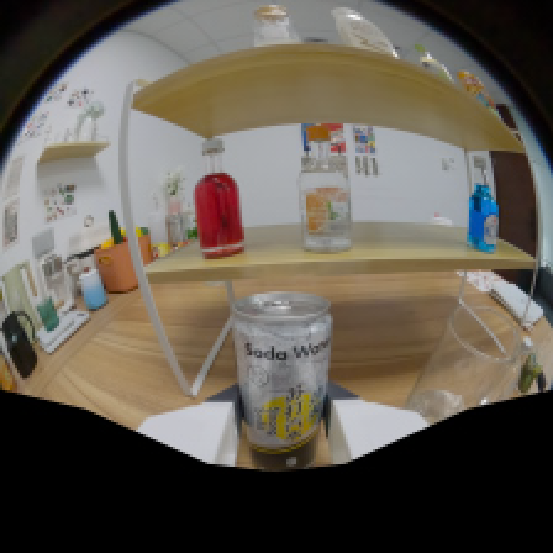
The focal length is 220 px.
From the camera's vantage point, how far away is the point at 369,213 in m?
1.793

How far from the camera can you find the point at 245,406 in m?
0.101

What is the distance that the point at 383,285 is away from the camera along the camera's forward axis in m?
0.454

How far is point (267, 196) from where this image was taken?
1.858 m

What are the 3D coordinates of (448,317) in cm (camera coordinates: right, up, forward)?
(31.2, -7.1, 29.4)

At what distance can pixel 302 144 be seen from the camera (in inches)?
64.77

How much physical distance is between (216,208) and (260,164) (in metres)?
1.879

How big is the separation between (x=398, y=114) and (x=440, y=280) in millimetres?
437

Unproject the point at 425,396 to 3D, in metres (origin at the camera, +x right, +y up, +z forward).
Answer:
(0.093, -0.074, 0.094)

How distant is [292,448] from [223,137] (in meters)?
2.196

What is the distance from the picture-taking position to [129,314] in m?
0.417

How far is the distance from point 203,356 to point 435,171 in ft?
7.987

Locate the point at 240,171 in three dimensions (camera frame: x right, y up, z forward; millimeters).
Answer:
(-330, 980, 1796)

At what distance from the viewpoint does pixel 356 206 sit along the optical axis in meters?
1.787

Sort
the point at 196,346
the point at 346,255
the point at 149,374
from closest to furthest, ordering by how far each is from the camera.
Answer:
the point at 346,255, the point at 149,374, the point at 196,346

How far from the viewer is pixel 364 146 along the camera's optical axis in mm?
1569

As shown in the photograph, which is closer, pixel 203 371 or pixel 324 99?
pixel 324 99

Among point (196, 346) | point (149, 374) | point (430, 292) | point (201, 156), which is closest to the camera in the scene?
point (149, 374)

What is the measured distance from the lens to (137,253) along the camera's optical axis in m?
0.147

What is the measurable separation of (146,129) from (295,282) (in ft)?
4.429

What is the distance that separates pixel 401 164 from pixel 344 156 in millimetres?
576
